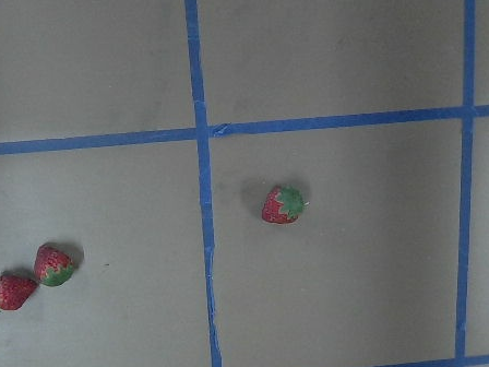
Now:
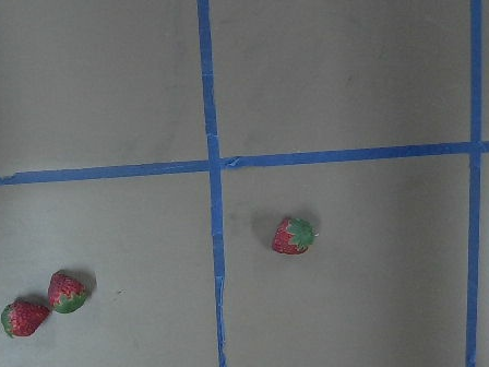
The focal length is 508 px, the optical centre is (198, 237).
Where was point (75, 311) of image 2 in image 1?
[63, 284]
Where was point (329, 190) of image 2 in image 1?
[319, 158]
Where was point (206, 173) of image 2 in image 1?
[194, 141]
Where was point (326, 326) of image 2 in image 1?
[317, 295]
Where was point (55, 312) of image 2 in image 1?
[42, 286]
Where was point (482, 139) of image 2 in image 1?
[475, 103]
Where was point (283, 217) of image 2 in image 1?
[272, 186]
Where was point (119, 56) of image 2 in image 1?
[101, 20]
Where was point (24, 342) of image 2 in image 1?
[12, 316]
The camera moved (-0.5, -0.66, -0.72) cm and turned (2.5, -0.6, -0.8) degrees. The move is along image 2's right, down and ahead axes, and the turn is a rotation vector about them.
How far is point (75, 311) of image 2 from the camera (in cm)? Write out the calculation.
In image 1: (63, 284)
Lens distortion: small
Without the rotation = (63, 284) rotated by (-2.5, 0.6, 0.8) degrees = (67, 304)
Parallax in x = 67 - 75 = -8 px, too small to triangulate
Depth by eye ≈ 46.1 cm
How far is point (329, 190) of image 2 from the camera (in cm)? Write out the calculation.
In image 1: (319, 158)
Lens distortion: small
Without the rotation = (319, 158) rotated by (-2.5, 0.6, 0.8) degrees = (325, 182)
Parallax in y = 182 - 190 = -8 px, too small to triangulate
Depth by eye ≈ 45.5 cm
